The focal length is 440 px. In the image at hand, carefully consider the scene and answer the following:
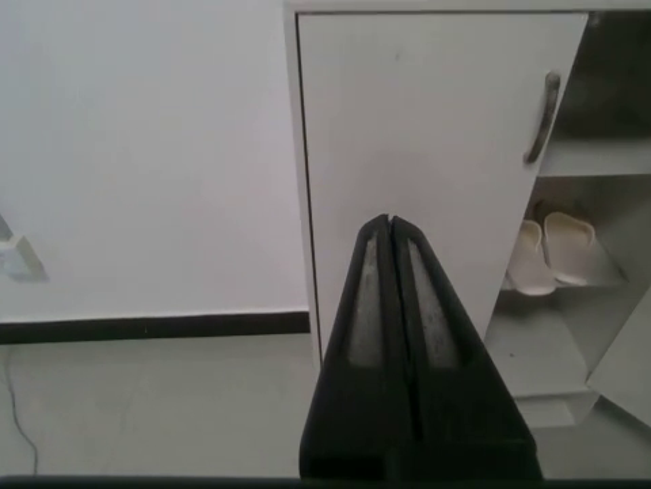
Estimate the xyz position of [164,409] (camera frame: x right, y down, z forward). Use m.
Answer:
(-0.376, 0.388, 1.059)

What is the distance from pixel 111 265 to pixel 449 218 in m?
0.804

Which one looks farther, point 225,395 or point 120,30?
point 225,395

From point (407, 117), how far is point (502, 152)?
126 millimetres

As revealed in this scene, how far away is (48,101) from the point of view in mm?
789

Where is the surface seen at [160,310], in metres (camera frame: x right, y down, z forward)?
(-0.410, 0.164, 1.132)

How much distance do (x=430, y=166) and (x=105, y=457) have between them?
3.122 feet

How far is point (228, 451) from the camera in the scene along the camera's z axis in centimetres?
98.5

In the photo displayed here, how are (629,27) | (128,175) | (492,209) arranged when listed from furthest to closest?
(128,175)
(629,27)
(492,209)

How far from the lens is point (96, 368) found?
114.0 centimetres

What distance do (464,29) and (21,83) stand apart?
73.4 centimetres

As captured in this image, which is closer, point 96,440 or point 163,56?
point 163,56

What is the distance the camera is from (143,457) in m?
0.986

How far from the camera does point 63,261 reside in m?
1.026

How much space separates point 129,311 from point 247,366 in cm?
32.4

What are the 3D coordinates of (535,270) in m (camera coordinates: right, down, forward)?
(0.381, 0.048, 0.781)

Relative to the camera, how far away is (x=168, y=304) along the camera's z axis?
44.17 inches

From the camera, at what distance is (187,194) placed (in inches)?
35.85

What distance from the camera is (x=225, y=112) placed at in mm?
799

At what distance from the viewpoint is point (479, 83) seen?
447 millimetres

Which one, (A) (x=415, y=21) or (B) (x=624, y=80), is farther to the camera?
(B) (x=624, y=80)

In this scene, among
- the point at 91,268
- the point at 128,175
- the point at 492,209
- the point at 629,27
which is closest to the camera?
the point at 492,209

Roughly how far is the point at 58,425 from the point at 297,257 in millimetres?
671
